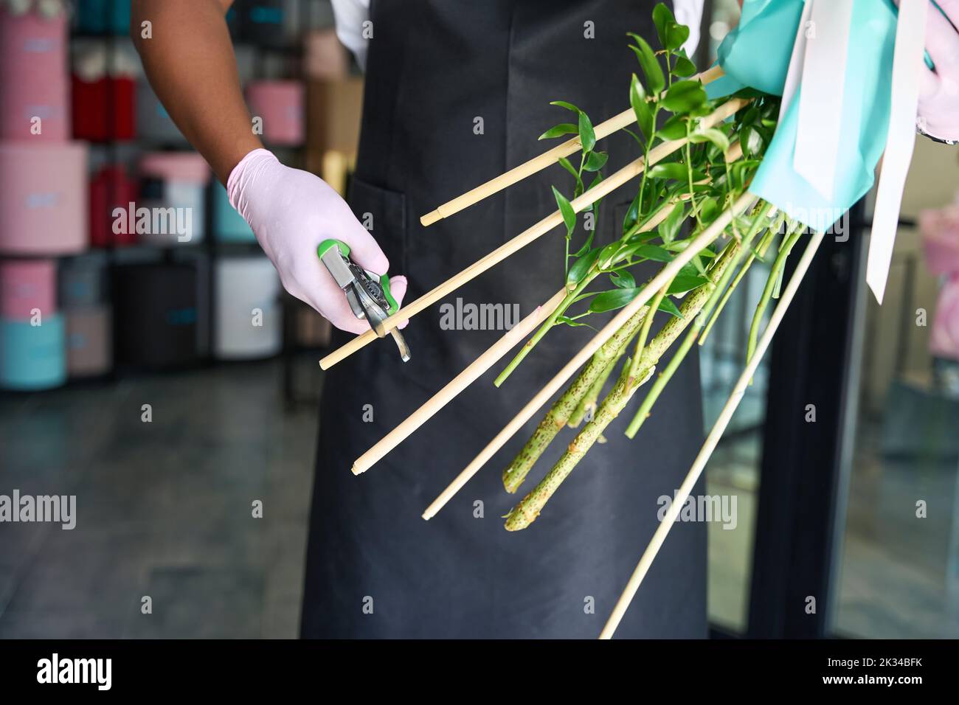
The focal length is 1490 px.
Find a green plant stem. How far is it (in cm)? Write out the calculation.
Location: (605, 414)
Opposite edges: (509, 530), (703, 287)
Size in pixels = sqrt((703 - 509)^2 + (530 - 287)^2) = 311 px
Physical size ≈ 25.3 cm
Depth = focal length * physical size / size in pixels = 1490 * 25.3 / 311 = 121.2 cm
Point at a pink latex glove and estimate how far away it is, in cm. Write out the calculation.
Location: (301, 230)
Opposite edges: (242, 159), (401, 326)
Size in pixels = sqrt((401 - 242)^2 + (326 - 159)^2) = 231 px
Physical size ≈ 20.6 cm
Depth = focal length * physical size / size in pixels = 1490 * 20.6 / 231 = 132.9 cm
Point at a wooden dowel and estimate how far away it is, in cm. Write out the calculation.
Location: (527, 236)
Opposite edges: (319, 366), (748, 101)
Size in pixels = sqrt((748 - 319)^2 + (366 - 101)^2) = 504 px
Physical size ≈ 39.2 cm
Depth = focal length * physical size / size in pixels = 1490 * 39.2 / 504 = 115.9 cm
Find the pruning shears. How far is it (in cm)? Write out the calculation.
Location: (363, 290)
Opposite edges: (324, 240), (409, 359)
Size in pixels = sqrt((409 - 324)^2 + (359 - 240)^2) = 146 px
Physical size ≈ 11.8 cm
Depth = focal length * physical size / size in pixels = 1490 * 11.8 / 146 = 120.4 cm
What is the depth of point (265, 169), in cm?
139.4
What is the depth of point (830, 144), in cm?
109.6
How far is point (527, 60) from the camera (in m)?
1.51
